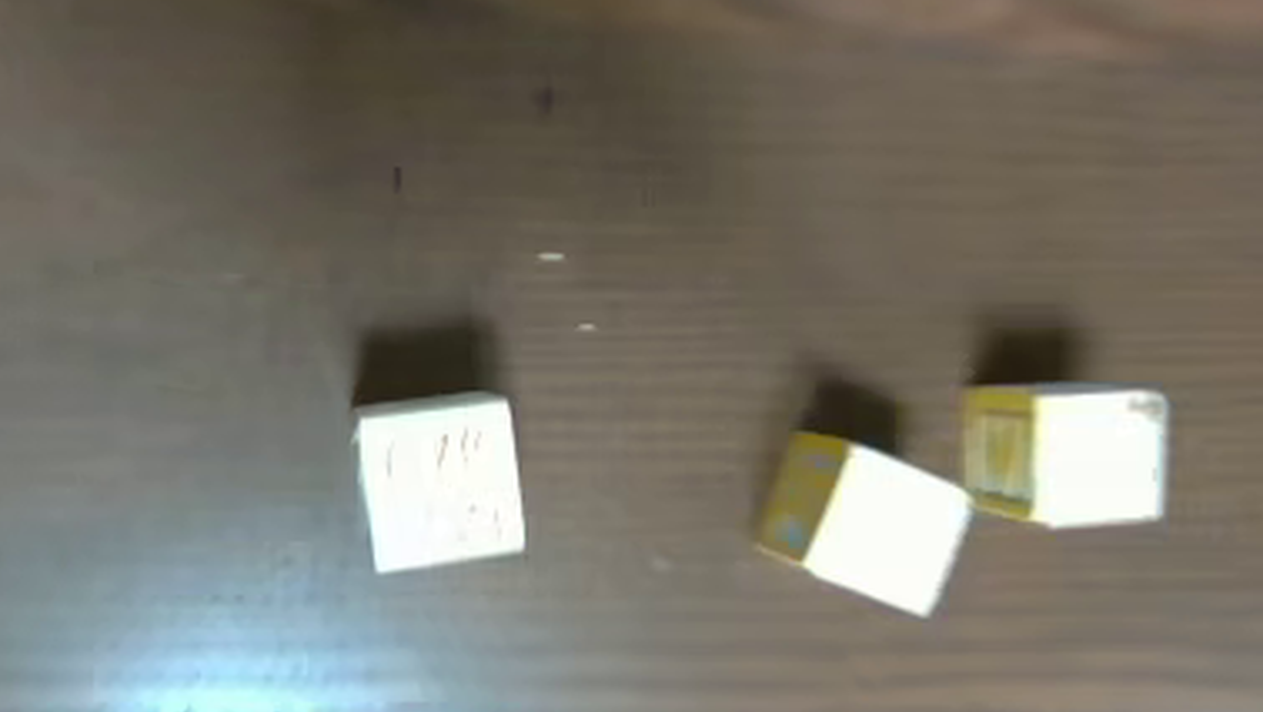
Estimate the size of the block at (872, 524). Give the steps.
True size: about 4.1 cm
Edges: (776, 487), (954, 555)
Size in pixels = sqrt((954 - 776)^2 + (555 - 487)^2) = 191 px
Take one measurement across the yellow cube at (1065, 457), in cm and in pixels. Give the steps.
True size: about 3.2 cm
Edges: (1065, 386), (1065, 526)
Size in pixels = 526 - 386 = 140 px
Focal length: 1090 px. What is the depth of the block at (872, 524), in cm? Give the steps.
Depth = focal length * true size / size in pixels = 1090 * 4.1 / 191 = 23.4 cm
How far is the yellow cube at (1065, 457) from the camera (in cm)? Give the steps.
Depth = focal length * true size / size in pixels = 1090 * 3.2 / 140 = 24.9 cm
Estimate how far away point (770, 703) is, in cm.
26.6
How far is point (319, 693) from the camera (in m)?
0.242
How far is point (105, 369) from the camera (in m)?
0.226
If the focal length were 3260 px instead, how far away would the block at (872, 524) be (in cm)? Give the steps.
Depth = focal length * true size / size in pixels = 3260 * 4.1 / 191 = 70.0 cm
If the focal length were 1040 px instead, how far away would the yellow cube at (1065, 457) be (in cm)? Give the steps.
Depth = focal length * true size / size in pixels = 1040 * 3.2 / 140 = 23.8 cm
